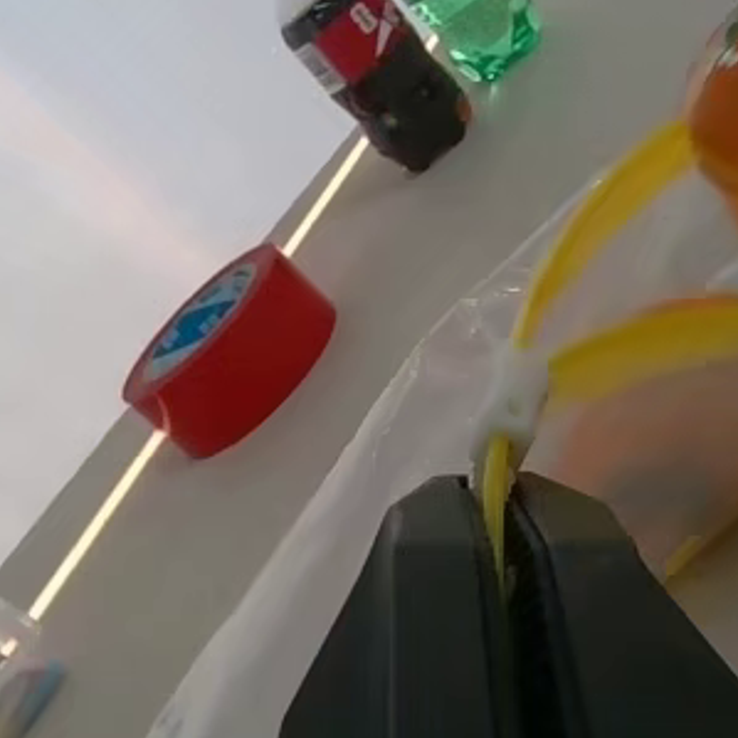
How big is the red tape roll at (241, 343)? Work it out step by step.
True size ≈ 10.3 cm
Opposite edges: (159, 426), (306, 279)
Size in the image = sqrt((306 - 159)^2 + (426 - 279)^2) = 208 px
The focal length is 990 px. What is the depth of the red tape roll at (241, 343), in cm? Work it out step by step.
Depth = focal length * true size / size in the image = 990 * 10.3 / 208 = 49.0 cm
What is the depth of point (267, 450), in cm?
44.6
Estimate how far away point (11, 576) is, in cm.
59.6
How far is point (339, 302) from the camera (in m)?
0.515
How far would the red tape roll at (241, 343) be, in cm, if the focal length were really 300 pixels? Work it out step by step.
Depth = focal length * true size / size in the image = 300 * 10.3 / 208 = 14.9 cm
